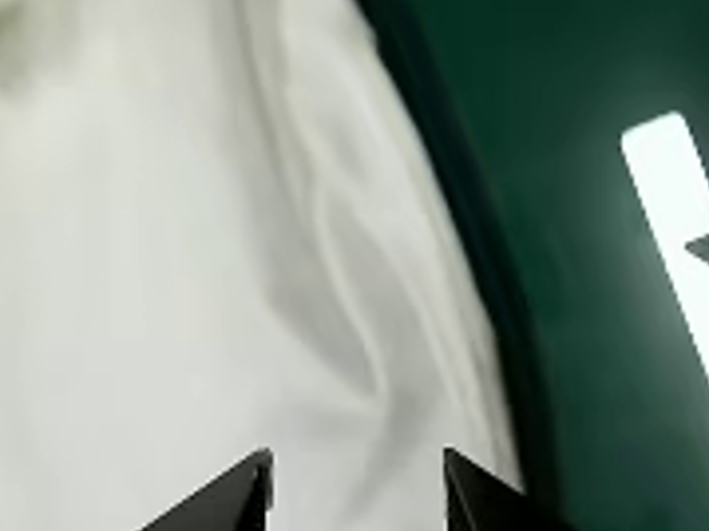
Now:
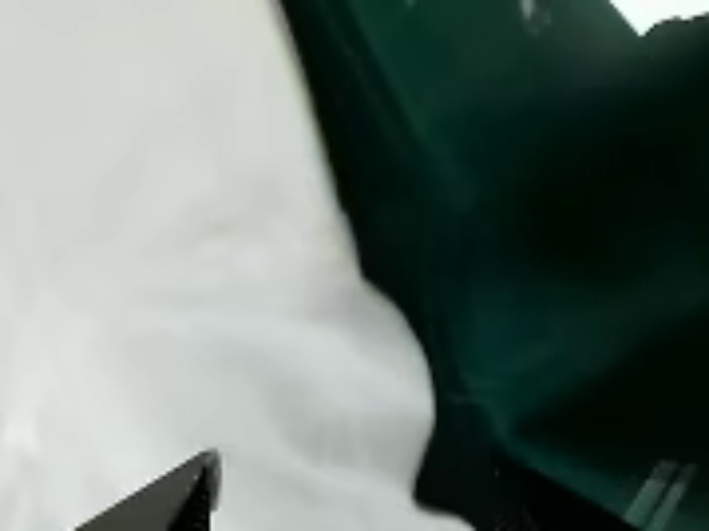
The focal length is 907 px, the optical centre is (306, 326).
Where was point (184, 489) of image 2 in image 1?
on the gripper
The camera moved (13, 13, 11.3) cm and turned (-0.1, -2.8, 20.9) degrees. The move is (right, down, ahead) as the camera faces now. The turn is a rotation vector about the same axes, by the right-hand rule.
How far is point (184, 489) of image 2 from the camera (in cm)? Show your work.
In image 1: it moves with the camera, so can't triangulate
Estimated depth ≈ 14.6 cm
